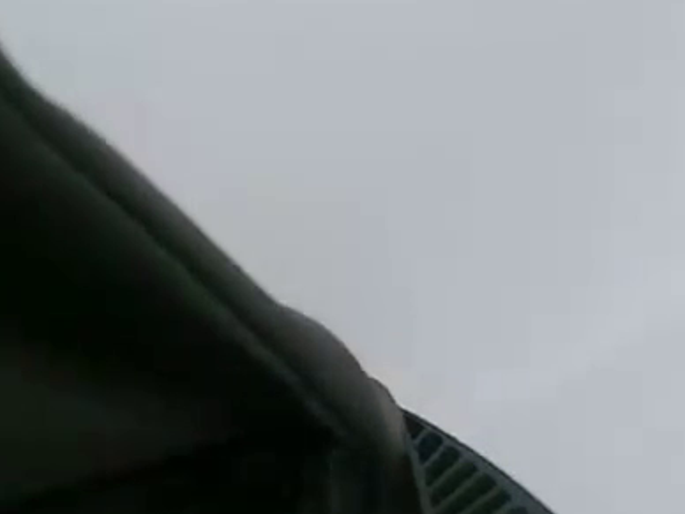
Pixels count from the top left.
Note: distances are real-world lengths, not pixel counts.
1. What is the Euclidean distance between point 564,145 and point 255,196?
Roughly 8.3 inches in a straight line.
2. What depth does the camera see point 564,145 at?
Close to 20.2 inches.
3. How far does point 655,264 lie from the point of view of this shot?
Depth: 20.3 inches.
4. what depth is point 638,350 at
Looks like 20.6 inches.
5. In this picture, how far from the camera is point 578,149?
20.2 inches, roughly.
